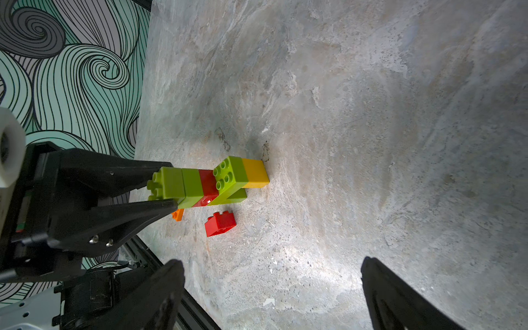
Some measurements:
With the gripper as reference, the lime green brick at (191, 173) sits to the left.
